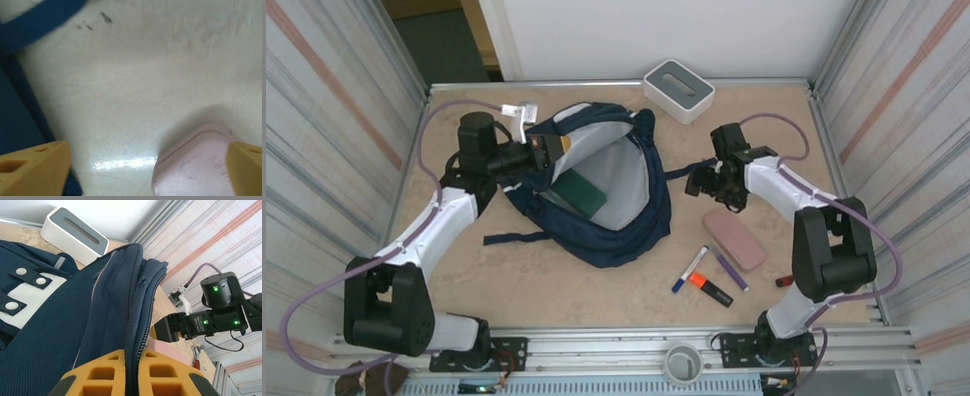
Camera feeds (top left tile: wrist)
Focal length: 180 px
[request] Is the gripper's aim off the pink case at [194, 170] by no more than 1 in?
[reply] no
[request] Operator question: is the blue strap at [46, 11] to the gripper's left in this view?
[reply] yes
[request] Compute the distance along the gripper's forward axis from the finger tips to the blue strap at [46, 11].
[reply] Around 9.0 cm to go.
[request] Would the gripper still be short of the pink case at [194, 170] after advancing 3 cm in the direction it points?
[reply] no
